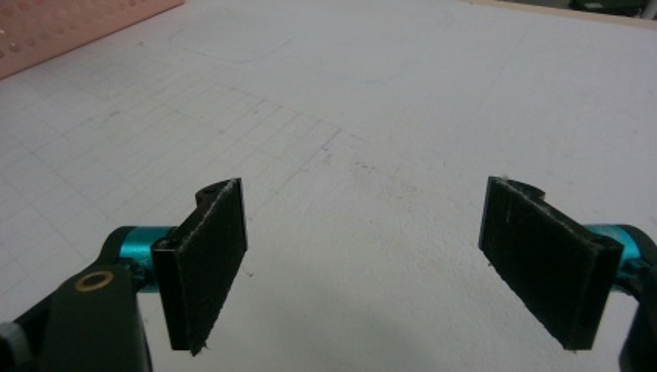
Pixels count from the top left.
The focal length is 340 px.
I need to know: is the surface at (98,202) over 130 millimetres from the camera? yes
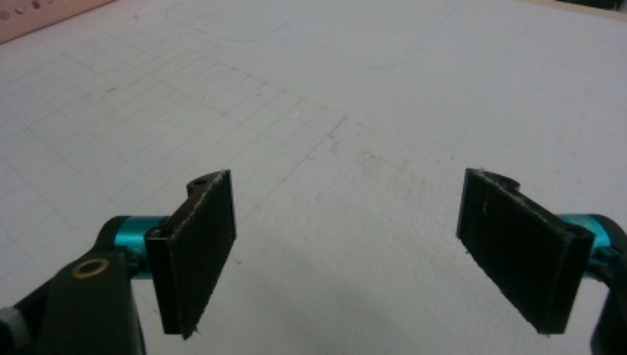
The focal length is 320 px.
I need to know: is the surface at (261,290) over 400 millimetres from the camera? no
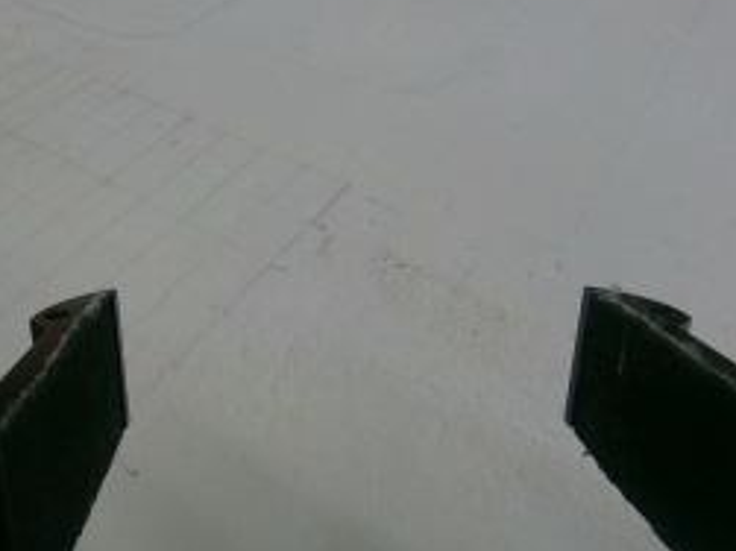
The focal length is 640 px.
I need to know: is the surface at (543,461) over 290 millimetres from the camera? no
